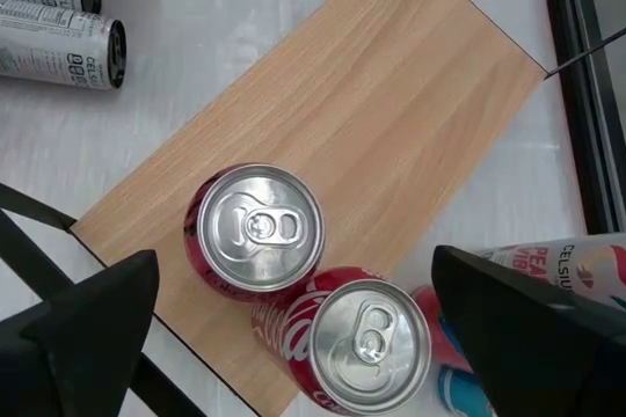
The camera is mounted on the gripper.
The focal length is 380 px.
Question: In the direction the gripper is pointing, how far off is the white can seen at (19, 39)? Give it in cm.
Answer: Only counting the approach direction, the white can seen at (19, 39) is forward of the fingertip plane by 20.1 cm.

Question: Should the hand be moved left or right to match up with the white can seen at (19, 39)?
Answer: The side of the gripper that the white can seen at (19, 39) is on is the left.

